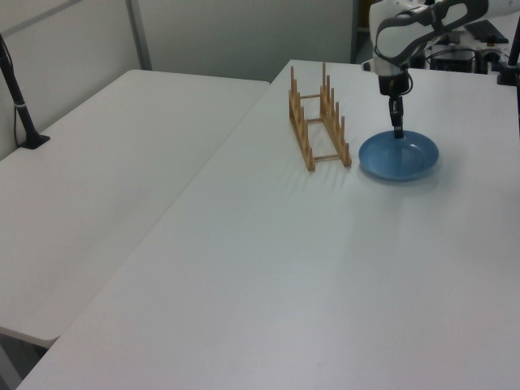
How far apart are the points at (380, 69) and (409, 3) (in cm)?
16.5
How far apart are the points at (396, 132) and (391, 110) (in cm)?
6.5
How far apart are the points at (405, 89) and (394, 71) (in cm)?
6.3
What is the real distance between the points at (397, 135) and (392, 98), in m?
0.112
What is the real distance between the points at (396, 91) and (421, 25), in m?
0.241
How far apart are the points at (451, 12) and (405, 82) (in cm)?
28.0
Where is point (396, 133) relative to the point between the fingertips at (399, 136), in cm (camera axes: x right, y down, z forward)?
-1.2, -0.5, -1.1
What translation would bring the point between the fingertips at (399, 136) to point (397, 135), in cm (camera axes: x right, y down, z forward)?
-0.9, 0.0, -1.7
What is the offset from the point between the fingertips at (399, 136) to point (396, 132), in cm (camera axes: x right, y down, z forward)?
-1.2, -0.9, -2.1
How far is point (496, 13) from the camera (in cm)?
97.5
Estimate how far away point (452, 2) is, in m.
0.989
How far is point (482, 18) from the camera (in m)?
0.985
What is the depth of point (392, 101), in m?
1.278
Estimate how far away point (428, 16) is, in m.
1.027
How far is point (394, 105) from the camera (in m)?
1.278
